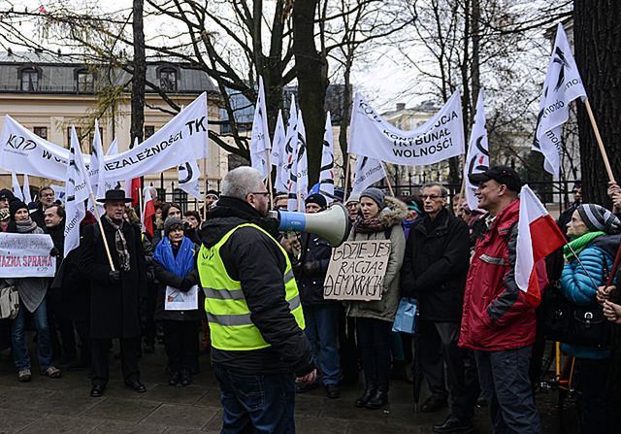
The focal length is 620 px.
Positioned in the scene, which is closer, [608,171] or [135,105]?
[608,171]

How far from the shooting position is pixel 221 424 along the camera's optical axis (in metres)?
5.40

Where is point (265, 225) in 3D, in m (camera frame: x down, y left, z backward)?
(0.05, 0.27, -3.68)

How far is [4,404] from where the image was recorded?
6023mm

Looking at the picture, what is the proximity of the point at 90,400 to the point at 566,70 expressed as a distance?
5.42m

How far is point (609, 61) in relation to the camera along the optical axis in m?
5.10

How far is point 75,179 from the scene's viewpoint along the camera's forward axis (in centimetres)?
670

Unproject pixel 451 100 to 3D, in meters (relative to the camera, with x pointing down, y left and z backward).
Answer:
(-1.39, -1.69, -7.44)

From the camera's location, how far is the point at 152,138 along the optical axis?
7422 millimetres

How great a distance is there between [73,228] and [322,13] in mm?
13410

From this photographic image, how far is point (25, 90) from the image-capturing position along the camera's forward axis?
1774 inches

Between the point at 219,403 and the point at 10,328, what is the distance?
2828 millimetres

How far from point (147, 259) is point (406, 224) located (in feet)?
10.7

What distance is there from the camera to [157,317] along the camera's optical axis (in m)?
6.76

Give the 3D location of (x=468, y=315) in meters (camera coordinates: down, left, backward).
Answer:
(0.72, -1.15, -4.54)

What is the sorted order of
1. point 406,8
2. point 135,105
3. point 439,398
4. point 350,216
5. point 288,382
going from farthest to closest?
point 406,8
point 135,105
point 350,216
point 439,398
point 288,382

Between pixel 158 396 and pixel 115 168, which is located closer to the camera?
pixel 158 396

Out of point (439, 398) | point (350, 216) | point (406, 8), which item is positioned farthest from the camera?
point (406, 8)

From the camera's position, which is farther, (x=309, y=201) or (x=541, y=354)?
(x=309, y=201)

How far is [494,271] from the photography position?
432cm

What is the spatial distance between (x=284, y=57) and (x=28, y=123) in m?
33.6

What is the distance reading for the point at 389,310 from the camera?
5812mm

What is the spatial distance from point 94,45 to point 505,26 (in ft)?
26.6
